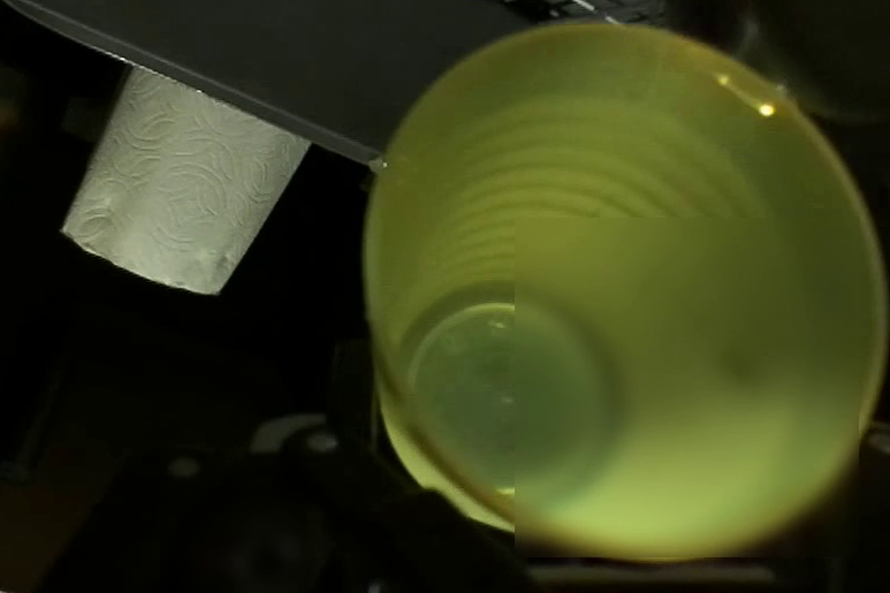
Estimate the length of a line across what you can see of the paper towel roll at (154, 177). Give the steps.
True span: about 12.8 cm
Edge pixels: (95, 150), (261, 225)
Apparent span = sqrt((261 - 95)^2 + (225 - 150)^2) = 182 px
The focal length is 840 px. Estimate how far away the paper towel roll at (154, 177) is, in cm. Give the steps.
Distance = focal length * true span / apparent span = 840 * 12.8 / 182 = 59.1 cm
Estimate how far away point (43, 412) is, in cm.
90.9
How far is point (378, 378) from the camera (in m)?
0.141
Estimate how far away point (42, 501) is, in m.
0.705
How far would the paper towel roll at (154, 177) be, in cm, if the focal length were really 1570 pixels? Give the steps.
Distance = focal length * true span / apparent span = 1570 * 12.8 / 182 = 110.4 cm
